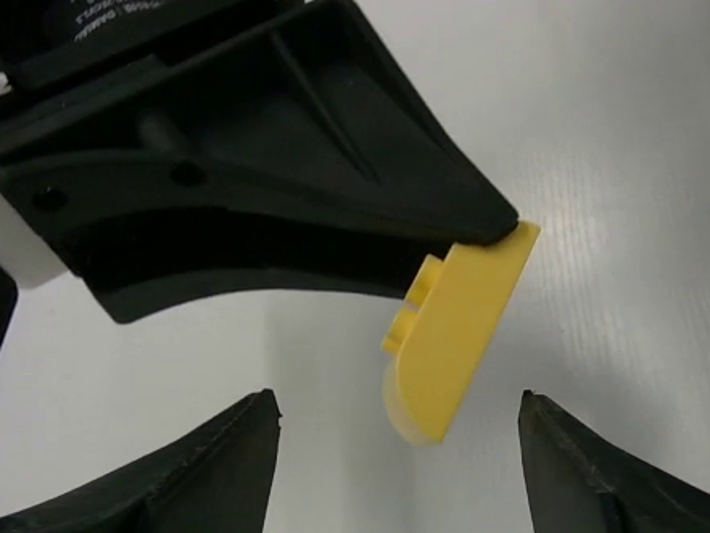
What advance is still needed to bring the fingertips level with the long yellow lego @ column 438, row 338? ~1.7cm
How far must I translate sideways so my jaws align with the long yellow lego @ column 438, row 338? 1.0cm right
